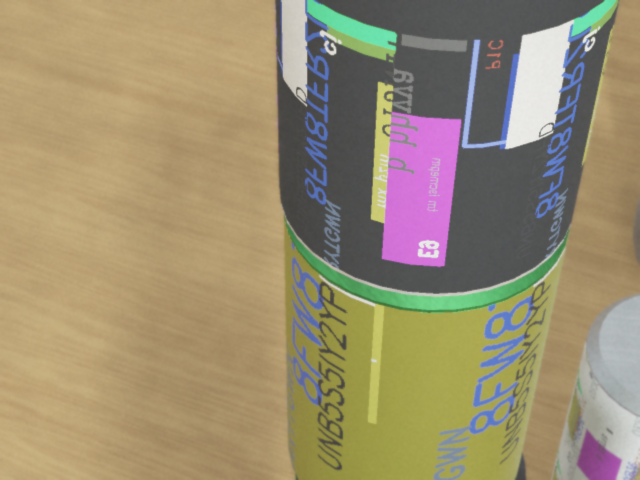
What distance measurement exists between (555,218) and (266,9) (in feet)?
1.866

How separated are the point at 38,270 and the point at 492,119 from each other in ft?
1.449

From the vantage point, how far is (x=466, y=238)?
26.4 centimetres

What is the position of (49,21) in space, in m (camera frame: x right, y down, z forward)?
(-0.181, -0.146, 0.805)

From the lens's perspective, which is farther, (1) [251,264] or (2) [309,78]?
(1) [251,264]

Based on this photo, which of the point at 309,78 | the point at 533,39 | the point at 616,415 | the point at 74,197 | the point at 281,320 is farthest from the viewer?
the point at 74,197

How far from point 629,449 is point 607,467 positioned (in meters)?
0.018

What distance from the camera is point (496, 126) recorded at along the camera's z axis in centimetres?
24.3

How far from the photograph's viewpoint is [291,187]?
0.926 ft

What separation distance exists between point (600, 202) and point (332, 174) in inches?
17.63

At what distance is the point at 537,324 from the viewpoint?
0.309 meters

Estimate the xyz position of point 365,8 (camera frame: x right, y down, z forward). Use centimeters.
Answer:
(0.9, -4.4, 22.8)

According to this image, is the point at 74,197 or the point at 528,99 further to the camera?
the point at 74,197

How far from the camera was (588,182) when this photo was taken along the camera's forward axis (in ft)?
2.278

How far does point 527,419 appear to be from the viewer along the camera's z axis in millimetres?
350

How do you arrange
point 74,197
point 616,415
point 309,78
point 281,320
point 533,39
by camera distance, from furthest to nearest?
point 74,197 > point 281,320 > point 616,415 > point 309,78 > point 533,39

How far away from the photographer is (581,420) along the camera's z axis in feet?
1.515

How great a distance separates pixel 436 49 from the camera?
0.229m

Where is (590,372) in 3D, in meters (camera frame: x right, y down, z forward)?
(0.100, 0.049, 0.445)

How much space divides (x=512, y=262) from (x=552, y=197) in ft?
0.059

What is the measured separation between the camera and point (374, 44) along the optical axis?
0.763 ft

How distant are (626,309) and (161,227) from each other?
29.2 cm

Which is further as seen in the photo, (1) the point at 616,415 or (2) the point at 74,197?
(2) the point at 74,197
